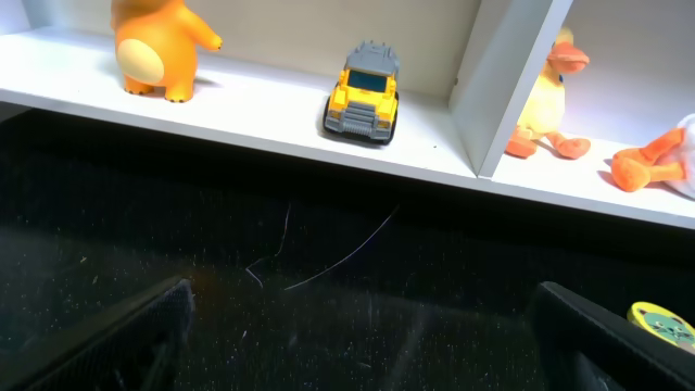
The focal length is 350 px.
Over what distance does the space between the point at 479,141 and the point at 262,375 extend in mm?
251

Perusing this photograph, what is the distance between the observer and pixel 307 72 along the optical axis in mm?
449

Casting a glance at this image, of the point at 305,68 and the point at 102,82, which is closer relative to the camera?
the point at 102,82

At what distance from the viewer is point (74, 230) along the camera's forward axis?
1.004ft

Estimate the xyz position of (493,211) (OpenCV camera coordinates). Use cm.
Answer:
(19.5, 1.9, 44.6)

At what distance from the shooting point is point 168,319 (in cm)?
8.5

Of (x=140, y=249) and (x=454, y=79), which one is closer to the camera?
(x=140, y=249)

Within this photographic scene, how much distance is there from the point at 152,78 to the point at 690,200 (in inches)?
19.03

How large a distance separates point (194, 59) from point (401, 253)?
26.8 cm

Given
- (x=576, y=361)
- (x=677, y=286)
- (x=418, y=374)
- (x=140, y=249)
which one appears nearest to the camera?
(x=576, y=361)

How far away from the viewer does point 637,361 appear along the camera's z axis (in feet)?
0.206

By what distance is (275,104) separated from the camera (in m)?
0.351

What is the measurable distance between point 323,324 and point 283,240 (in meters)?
0.099

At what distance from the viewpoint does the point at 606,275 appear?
0.376 m

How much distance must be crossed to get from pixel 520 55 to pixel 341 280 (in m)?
0.229

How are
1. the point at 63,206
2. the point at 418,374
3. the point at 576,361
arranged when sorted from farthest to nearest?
1. the point at 63,206
2. the point at 418,374
3. the point at 576,361

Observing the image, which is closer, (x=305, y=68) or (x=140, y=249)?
(x=140, y=249)

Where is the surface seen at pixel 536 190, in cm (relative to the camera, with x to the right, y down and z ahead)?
(16.5, -0.5, 29.3)

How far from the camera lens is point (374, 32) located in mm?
416

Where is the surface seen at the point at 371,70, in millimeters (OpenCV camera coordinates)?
(26, -102, 282)

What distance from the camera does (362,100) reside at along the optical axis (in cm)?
28.3

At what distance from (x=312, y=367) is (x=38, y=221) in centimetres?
27.5

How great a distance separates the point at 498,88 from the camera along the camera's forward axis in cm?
28.9
